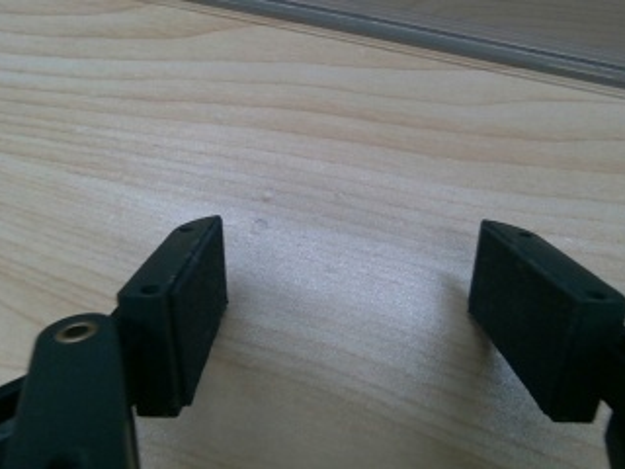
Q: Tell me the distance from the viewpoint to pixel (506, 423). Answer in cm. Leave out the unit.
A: 10
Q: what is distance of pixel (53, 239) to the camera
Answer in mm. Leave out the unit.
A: 119
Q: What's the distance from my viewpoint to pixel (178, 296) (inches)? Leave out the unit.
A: 3
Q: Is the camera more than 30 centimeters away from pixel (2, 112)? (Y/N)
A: N
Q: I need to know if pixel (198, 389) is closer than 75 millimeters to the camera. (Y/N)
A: N
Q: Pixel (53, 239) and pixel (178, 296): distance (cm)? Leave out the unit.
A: 7
